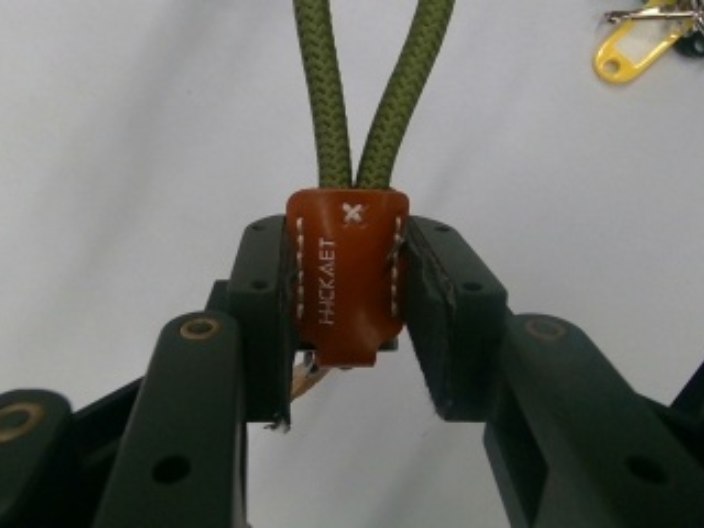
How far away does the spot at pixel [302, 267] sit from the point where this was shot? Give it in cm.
10.5 centimeters
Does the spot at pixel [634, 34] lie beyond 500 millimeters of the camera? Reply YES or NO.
NO
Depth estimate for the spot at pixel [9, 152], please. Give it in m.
0.218 meters
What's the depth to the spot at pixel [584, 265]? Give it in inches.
9.3 inches
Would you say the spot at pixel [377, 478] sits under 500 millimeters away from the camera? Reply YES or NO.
YES
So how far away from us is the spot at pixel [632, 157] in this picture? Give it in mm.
235 millimeters
